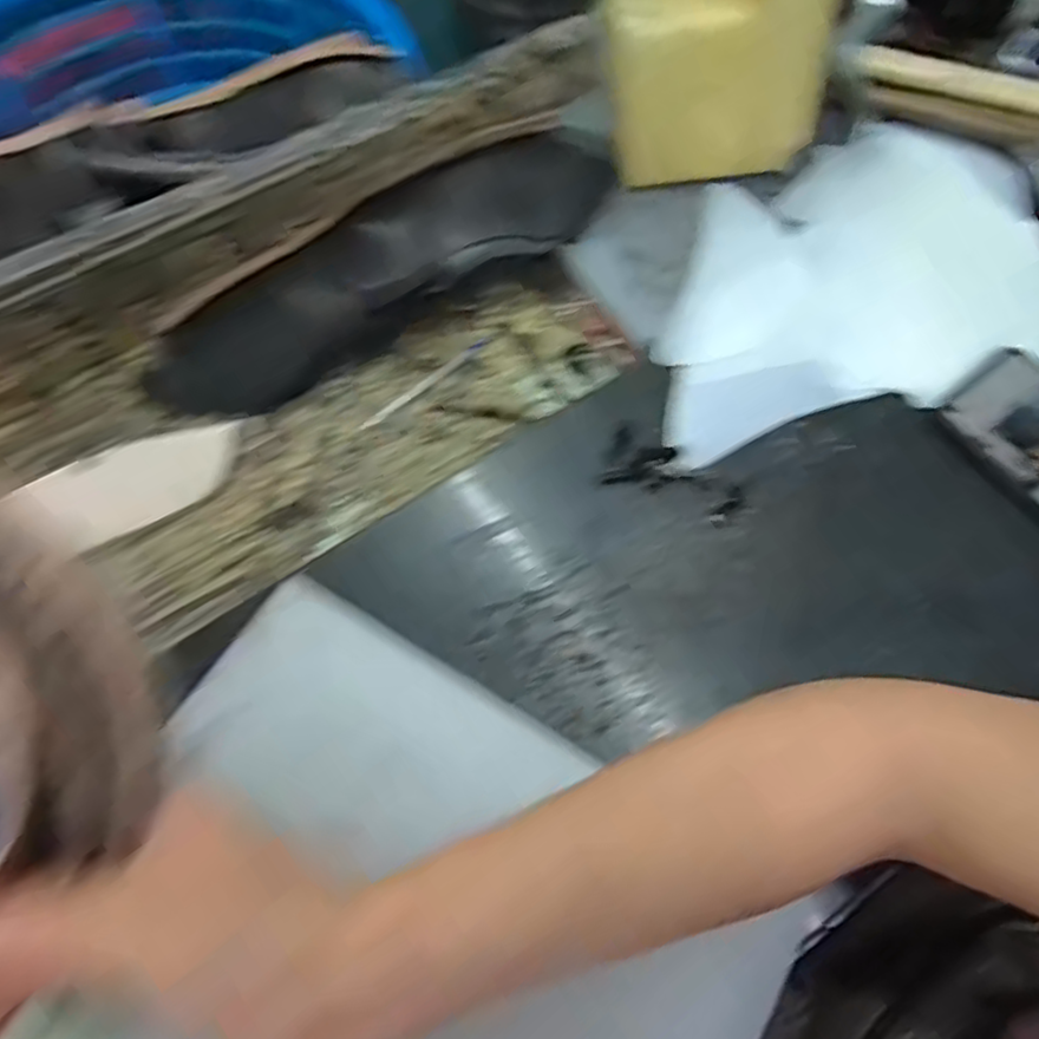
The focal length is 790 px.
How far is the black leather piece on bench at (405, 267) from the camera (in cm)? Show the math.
Edges: (155, 401), (596, 153)
Physical span ≈ 33.0 cm
Span in pixels = sqrt((596 - 155)^2 + (401 - 153)^2) = 506 px
Depth = focal length * physical span / span in pixels = 790 * 33.0 / 506 = 51.5 cm
